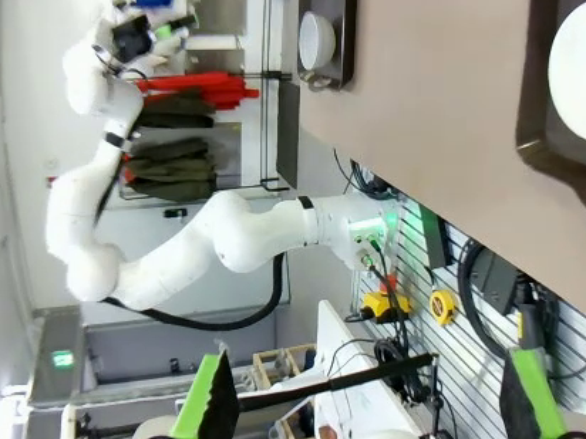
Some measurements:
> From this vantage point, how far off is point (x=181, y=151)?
~431 cm
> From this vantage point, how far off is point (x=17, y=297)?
~423 cm
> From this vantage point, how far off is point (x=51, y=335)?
~448 cm
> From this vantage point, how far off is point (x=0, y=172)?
~398 cm
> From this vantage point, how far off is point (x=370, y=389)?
~118 cm
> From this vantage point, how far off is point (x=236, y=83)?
~413 cm
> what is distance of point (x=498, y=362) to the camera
~81 cm
